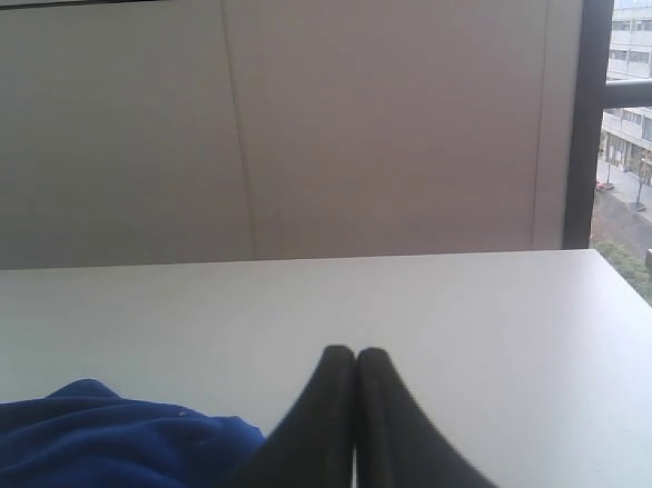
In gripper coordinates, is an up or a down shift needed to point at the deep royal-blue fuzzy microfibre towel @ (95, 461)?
Down
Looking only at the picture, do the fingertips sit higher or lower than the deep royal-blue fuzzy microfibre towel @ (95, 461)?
Higher
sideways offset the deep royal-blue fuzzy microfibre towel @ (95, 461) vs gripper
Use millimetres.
Left: 182 millimetres
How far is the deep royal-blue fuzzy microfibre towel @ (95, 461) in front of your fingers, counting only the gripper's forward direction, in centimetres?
21.7 centimetres
